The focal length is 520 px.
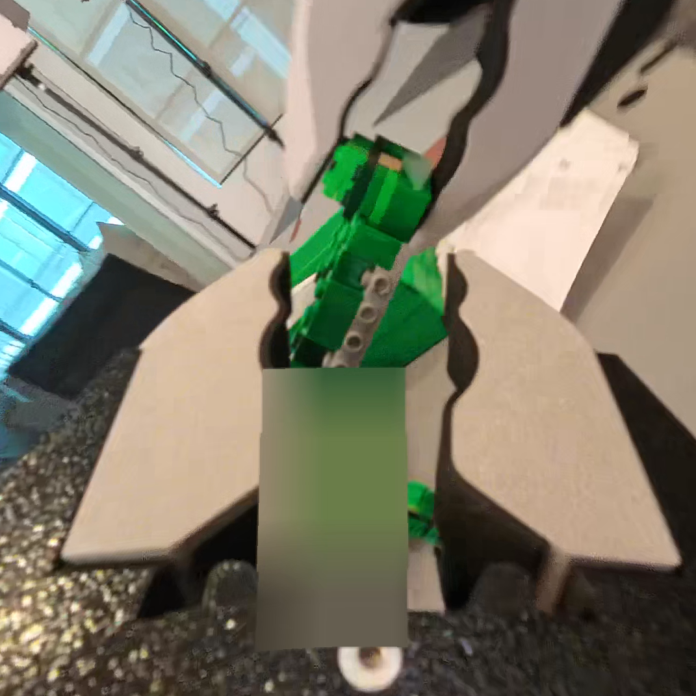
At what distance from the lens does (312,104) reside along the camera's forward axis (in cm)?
13.5

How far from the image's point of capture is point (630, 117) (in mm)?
520

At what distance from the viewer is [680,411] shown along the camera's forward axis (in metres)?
0.314

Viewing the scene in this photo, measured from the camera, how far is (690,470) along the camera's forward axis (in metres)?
0.073

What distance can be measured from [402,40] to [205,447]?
2.044m

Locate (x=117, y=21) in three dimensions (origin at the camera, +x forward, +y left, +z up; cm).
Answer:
(363.3, 167.4, 242.4)

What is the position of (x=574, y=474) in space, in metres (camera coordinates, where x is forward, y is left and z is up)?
(0.073, -0.031, -0.016)

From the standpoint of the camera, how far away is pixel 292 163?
0.490 feet

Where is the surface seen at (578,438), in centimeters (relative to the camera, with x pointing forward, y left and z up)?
(7.8, -3.4, -1.2)

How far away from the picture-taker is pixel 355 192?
0.452ft

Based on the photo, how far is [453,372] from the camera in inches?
4.29

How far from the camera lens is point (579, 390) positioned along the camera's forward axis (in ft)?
0.280

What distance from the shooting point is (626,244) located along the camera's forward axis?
1.391 ft

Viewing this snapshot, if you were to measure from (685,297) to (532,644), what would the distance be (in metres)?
0.376
